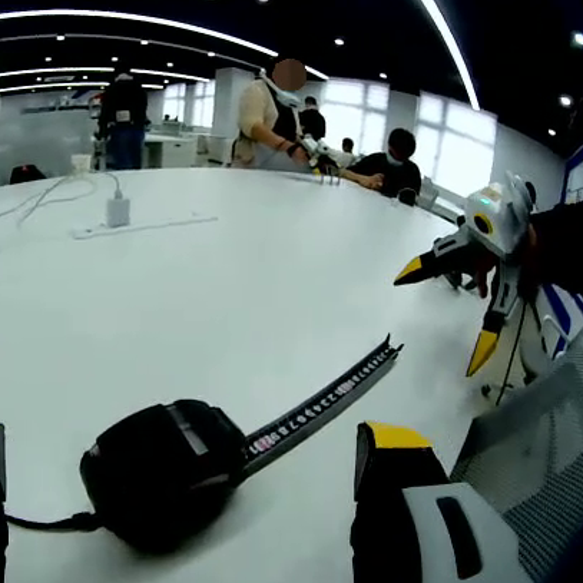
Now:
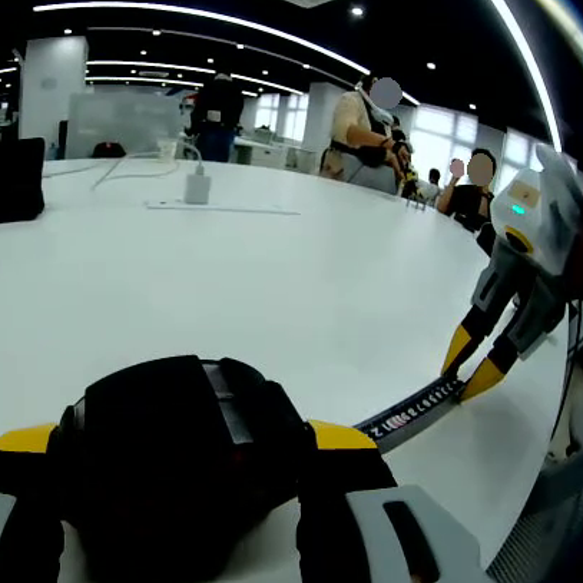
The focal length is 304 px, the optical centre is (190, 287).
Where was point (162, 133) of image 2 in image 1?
[74, 143]
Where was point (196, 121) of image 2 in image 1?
[105, 123]
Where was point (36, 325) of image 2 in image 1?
[13, 381]
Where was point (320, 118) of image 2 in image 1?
[227, 103]
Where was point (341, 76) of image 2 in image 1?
[247, 60]
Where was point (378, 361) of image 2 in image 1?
[304, 353]
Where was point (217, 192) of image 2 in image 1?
[136, 210]
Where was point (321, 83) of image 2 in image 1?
[227, 69]
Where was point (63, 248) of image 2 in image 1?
[10, 297]
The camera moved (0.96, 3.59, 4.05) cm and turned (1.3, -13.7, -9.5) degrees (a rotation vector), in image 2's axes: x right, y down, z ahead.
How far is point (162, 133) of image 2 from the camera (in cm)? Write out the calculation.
Match in image 1: (74, 143)
Lens distortion: too large to triangulate
Estimated depth ≈ 107.4 cm
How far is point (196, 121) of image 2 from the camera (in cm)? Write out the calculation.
Match in image 1: (105, 123)
Lens distortion: too large to triangulate
Estimated depth ≈ 272.2 cm
